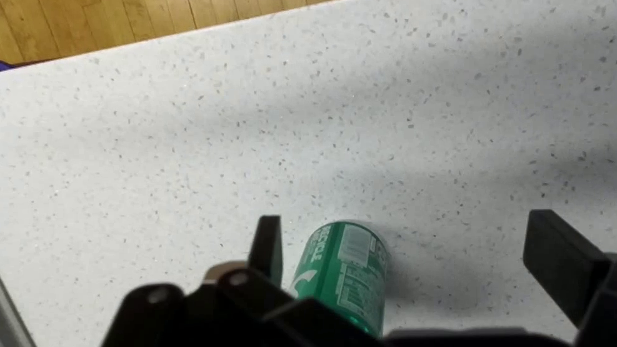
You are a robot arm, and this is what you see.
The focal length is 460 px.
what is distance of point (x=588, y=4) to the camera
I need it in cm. 23.4 cm.
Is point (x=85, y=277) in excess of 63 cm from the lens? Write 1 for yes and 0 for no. 0
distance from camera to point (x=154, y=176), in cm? 32.1 cm.
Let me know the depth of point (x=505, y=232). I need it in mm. 285 mm.
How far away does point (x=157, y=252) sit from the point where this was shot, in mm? 344 mm.
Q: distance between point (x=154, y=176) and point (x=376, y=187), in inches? 6.0 in.
